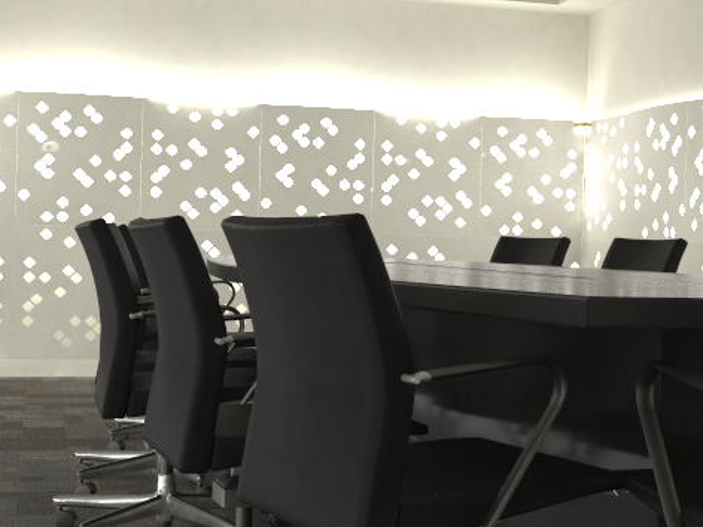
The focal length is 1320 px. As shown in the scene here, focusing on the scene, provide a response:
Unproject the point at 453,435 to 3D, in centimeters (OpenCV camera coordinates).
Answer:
(20, 34, 259)

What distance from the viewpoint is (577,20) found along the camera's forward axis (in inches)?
287

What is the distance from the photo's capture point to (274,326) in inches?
76.9

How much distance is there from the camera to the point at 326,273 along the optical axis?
178 cm

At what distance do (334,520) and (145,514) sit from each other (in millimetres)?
1433

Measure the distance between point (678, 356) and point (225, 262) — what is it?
157 cm

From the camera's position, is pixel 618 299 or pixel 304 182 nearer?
pixel 618 299

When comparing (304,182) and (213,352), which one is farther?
(304,182)

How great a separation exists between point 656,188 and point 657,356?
4571mm

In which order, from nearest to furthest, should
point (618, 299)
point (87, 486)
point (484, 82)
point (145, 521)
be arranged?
point (618, 299) → point (145, 521) → point (87, 486) → point (484, 82)

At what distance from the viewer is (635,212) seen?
21.5 feet

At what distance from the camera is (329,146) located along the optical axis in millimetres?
6843

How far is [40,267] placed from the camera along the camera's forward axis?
21.5 ft

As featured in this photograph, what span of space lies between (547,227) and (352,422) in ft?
18.0

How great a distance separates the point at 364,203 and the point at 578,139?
1258 millimetres

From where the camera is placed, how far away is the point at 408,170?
6.95 meters

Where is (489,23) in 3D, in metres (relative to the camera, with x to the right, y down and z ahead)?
(0.76, -1.32, 7.18)

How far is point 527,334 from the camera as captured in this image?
236 cm

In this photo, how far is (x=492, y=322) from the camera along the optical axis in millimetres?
2467

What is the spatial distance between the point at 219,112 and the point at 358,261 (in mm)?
5247

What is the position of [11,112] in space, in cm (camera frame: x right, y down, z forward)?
(-165, -74, 649)

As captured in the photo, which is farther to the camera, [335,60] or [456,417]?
[335,60]

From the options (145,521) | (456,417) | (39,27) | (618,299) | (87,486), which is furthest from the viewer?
(39,27)
